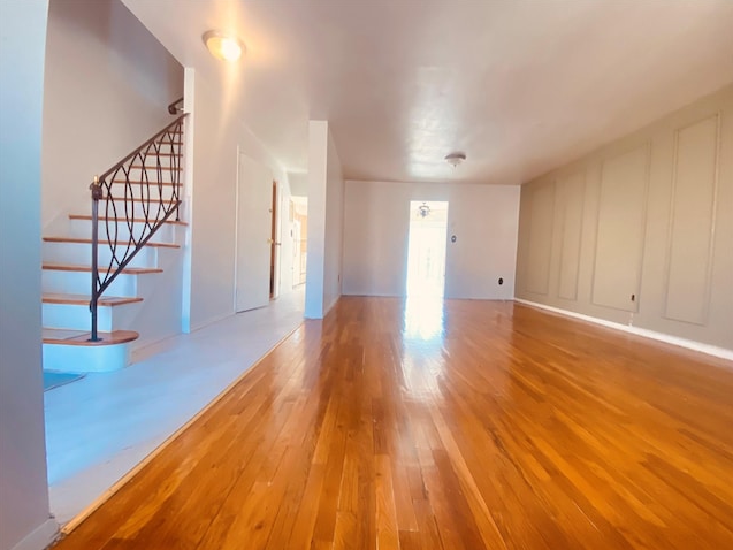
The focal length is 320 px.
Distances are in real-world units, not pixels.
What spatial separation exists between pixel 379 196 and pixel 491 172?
2.14 metres

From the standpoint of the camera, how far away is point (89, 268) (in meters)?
2.06

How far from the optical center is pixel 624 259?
12.1 ft

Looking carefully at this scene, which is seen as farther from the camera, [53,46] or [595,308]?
[595,308]

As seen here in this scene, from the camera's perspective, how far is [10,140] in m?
0.60

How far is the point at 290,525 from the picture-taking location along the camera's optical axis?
800 millimetres

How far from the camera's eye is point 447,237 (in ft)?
21.3

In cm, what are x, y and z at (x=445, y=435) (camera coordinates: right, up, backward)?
(31, -63, -125)

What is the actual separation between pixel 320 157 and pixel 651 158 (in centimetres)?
354

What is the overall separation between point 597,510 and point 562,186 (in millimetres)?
5141

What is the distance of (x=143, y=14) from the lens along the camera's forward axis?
2.02 metres

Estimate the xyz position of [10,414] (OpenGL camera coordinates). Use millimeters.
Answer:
(-697, -274, -620)

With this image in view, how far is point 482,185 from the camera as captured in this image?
6430mm

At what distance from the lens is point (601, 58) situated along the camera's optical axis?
2.27m

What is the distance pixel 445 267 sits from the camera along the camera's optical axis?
21.6 feet

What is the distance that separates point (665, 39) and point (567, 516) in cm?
288

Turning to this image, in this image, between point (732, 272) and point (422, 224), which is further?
point (422, 224)

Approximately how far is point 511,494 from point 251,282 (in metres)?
3.67

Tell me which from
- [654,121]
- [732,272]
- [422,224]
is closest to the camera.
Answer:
[732,272]

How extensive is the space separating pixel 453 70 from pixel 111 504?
3078 millimetres

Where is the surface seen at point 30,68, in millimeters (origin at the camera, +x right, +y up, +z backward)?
(-675, 415, -636)

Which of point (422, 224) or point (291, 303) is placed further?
point (422, 224)

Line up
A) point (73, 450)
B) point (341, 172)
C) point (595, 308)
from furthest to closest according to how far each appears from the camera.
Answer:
point (341, 172) → point (595, 308) → point (73, 450)
